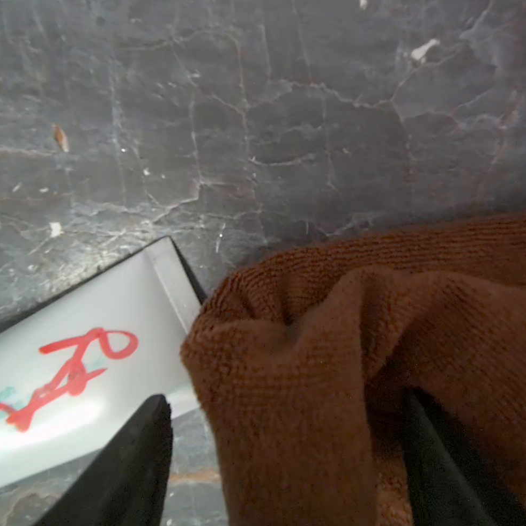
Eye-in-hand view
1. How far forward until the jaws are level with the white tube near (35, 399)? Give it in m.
0.008
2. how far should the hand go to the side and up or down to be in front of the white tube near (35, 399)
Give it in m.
left 0.071, then up 0.000
